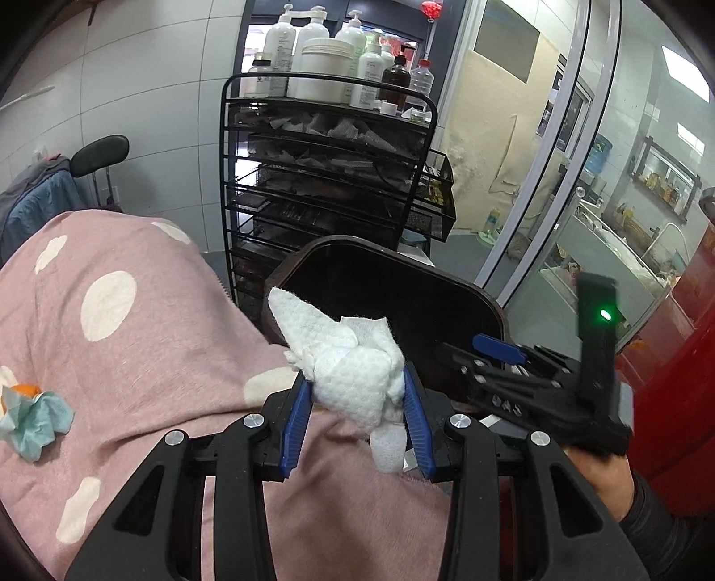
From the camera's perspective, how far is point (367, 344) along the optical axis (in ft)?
0.39

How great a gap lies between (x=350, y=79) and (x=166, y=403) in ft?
1.79

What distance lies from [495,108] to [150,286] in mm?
1832

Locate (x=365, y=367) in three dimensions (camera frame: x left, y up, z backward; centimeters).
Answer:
(-0.2, -2.7, -10.6)

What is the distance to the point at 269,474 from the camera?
0.206 ft

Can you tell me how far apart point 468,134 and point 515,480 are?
5.664 ft

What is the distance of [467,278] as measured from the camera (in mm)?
1523

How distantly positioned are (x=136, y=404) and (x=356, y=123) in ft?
1.83

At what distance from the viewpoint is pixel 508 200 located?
183.1cm

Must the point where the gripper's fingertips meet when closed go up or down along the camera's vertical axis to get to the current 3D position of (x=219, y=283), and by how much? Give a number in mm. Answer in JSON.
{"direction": "up", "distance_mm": 55}

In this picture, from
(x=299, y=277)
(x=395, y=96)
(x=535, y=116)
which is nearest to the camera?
(x=299, y=277)

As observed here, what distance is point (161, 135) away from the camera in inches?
30.44

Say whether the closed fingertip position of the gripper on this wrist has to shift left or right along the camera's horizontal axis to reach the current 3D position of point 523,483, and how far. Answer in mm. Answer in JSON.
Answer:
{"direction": "right", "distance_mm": 46}

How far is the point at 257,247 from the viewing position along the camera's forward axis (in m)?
0.75

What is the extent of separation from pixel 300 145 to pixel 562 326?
109.1 cm

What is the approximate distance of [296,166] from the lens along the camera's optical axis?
54.6 centimetres

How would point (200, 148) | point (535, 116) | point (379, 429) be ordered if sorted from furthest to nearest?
point (535, 116), point (200, 148), point (379, 429)

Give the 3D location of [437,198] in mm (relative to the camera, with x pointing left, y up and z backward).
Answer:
(-170, 219, -549)

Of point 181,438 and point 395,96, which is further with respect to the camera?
point 395,96

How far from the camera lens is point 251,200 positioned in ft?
2.16

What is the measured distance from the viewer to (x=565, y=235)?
79.3 centimetres

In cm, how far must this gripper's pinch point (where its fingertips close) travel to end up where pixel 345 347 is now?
2.2

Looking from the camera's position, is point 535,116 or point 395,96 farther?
point 535,116

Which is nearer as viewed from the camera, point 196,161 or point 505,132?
point 196,161

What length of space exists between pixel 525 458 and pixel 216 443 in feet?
0.30

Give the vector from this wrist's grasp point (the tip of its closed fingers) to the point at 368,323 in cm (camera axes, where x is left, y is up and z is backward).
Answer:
(-0.5, 2.3, -0.2)

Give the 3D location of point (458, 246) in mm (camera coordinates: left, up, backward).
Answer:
(-690, 369, -1801)
